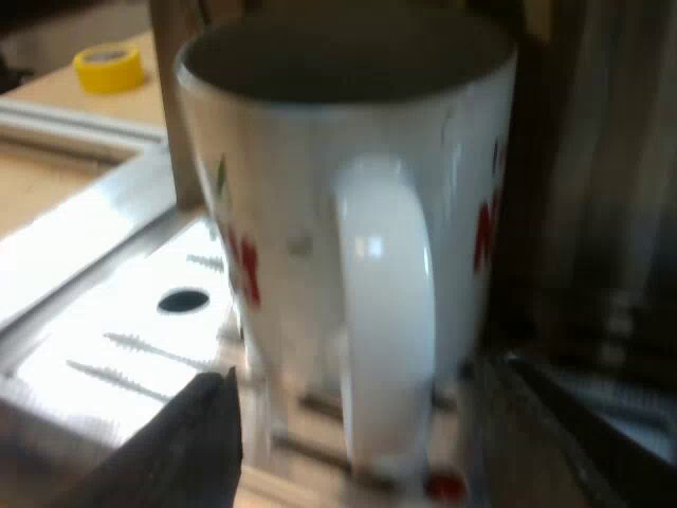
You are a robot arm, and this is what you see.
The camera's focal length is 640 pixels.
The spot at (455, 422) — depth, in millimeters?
About 186 millimeters.
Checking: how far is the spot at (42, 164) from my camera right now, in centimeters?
I'd estimate 45.2 centimeters.
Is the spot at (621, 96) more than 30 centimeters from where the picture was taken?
no
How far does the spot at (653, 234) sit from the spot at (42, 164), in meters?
Just about 0.400 meters.
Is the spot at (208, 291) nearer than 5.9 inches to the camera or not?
no
